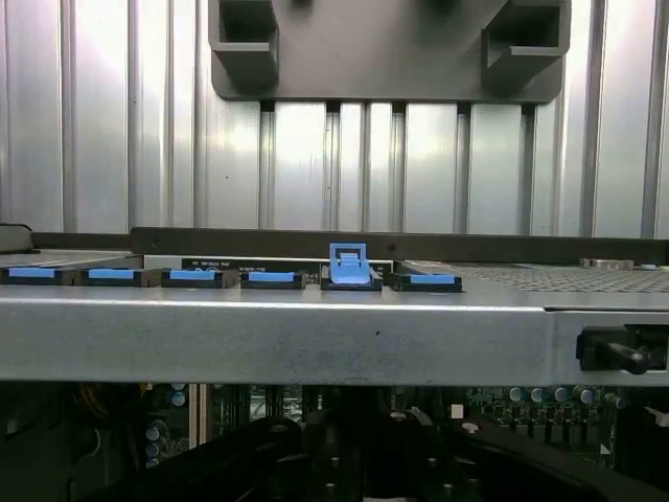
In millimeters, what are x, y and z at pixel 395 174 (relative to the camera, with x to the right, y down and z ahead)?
(38, -50, 252)

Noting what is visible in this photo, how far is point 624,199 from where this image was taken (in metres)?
0.25

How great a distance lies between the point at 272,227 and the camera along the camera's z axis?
250 mm

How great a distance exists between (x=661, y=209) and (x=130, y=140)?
1.083 feet

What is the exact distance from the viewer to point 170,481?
0.259 ft

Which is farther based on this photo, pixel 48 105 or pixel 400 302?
pixel 48 105

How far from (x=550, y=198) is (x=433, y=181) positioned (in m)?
0.07

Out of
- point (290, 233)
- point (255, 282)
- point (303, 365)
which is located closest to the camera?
point (303, 365)

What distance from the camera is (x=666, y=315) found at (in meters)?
0.09

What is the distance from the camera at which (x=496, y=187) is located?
0.827ft

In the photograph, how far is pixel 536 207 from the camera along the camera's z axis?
0.25 metres

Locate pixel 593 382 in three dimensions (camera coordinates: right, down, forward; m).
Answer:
(0.055, 0.027, 0.086)

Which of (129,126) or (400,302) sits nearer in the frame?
(400,302)

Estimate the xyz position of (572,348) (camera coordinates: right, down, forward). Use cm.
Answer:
(5.0, 1.9, 8.5)

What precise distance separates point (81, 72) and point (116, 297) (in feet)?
0.74

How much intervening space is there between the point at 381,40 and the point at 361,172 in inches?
3.07

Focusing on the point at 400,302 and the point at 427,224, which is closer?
the point at 400,302

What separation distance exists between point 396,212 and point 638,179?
0.500 feet

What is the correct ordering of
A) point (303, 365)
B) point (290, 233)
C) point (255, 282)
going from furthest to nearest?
point (290, 233), point (255, 282), point (303, 365)

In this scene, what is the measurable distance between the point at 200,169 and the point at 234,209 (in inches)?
1.26

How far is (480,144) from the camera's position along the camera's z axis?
0.25 meters

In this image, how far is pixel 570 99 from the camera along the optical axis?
0.25 meters

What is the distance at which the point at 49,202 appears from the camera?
247 mm
